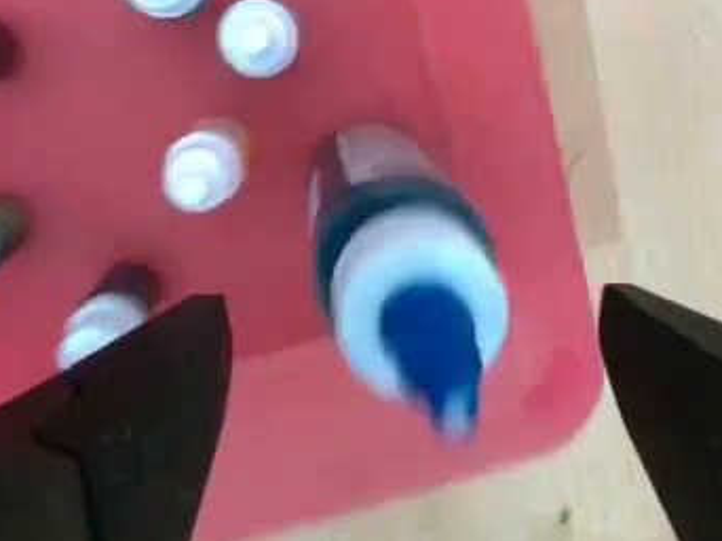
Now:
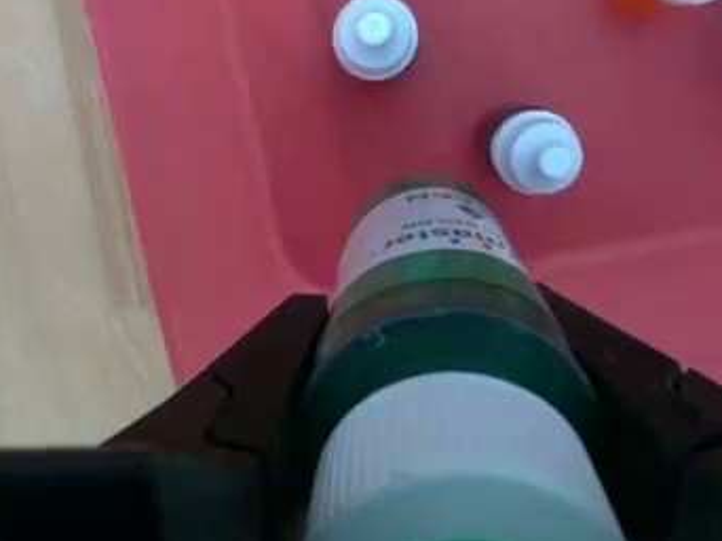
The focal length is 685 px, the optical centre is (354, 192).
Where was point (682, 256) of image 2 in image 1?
[280, 350]
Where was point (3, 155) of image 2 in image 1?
out of view
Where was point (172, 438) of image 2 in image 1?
on the gripper
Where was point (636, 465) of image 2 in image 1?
on the gripper
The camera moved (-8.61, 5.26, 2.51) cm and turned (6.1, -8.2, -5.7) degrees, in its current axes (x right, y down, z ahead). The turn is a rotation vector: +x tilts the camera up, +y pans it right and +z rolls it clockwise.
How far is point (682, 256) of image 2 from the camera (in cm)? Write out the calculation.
Match in image 1: (280, 350)
Lens distortion: small
Without the rotation = (280, 350) rotated by (-6.1, 8.2, 5.7) degrees = (358, 424)
Disparity in x = 358 - 682 = -324 px
Pixels from centre = 358 - 354 = 4 px
Depth = (focal length * move right - pixels from centre * move ahead) / disparity = (685 * (-8.61) - 4 * 2.51) / (-324) = (-5897.85 - 10.04) / (-324) = -5907.89 / (-324) = 18.2 cm
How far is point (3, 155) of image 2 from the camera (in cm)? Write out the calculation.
Match in image 1: out of view, so can't triangulate
Estimated depth ≈ 18.9 cm
